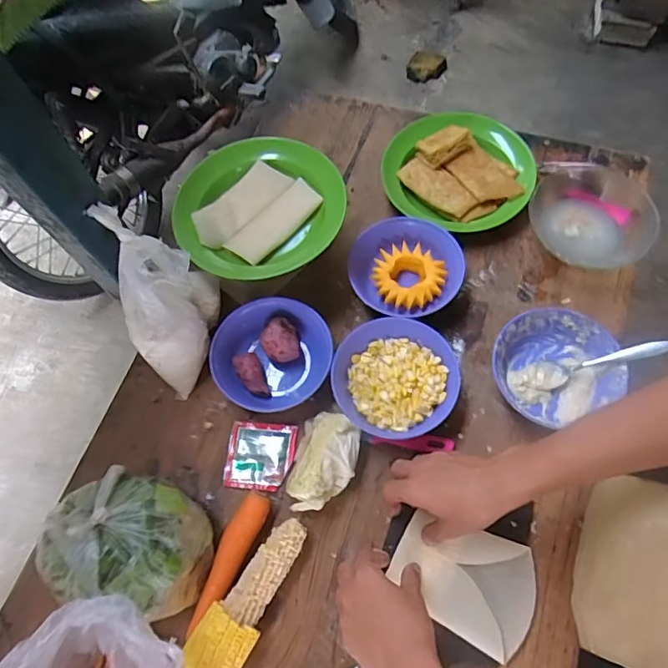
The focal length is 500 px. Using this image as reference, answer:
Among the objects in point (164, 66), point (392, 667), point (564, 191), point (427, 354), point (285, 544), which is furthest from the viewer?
point (164, 66)

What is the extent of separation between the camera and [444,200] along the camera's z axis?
73.8 cm

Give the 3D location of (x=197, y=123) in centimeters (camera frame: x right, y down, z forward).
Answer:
(-52.5, -80.7, 193.1)

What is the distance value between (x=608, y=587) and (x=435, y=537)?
0.154 metres

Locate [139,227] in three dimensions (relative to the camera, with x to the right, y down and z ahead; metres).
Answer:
(-0.755, -0.414, 1.954)

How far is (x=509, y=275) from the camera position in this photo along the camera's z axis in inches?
28.03

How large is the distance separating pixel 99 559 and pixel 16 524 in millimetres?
1369

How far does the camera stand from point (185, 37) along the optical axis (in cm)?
182.4

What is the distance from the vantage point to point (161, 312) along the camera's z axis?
565mm

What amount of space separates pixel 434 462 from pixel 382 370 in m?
0.159

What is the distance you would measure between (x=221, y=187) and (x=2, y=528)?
1.472 m

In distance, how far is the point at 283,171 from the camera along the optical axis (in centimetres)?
69.8

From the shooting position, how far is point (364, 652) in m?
0.428

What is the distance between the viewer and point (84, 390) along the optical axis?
1.747m

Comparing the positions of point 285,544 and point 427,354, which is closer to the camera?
point 285,544

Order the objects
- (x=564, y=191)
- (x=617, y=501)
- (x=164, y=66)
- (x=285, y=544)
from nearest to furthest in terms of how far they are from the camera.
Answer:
(x=617, y=501), (x=285, y=544), (x=564, y=191), (x=164, y=66)

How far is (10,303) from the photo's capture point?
2006 mm

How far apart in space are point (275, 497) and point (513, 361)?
0.343 meters

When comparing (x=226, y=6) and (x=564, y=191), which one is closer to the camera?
(x=564, y=191)

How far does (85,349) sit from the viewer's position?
1846 millimetres

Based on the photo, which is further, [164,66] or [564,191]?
[164,66]

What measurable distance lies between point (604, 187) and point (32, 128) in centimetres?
72.0

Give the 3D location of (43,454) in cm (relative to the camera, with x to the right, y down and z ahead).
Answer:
(-95.2, 39.6, 165.0)
